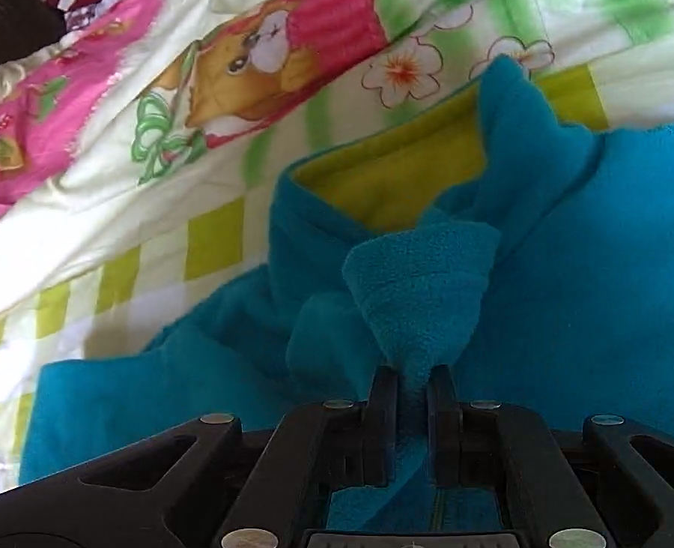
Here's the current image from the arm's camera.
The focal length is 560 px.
How far is the spot at pixel (317, 91) located from the spot at pixel (590, 169)? [inches] 9.7 in
What's the z-distance of the spot at pixel (643, 524) from the camera? [inches] 2.4 in
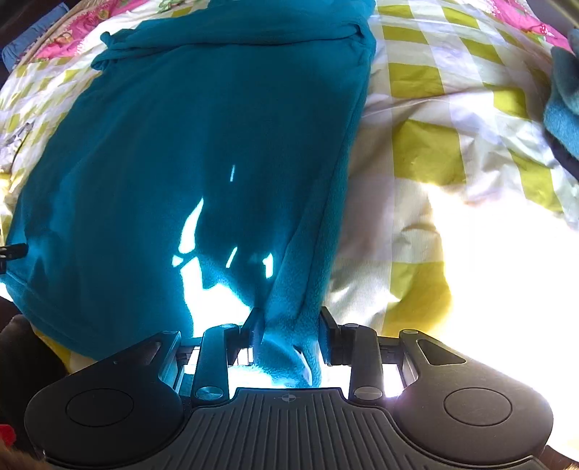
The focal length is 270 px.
How far is the spot at pixel (418, 290) located from the spot at pixel (277, 18)? [inches] 13.1 in
What's the z-distance of the spot at pixel (409, 63) from the camera? [inches] 8.2 in
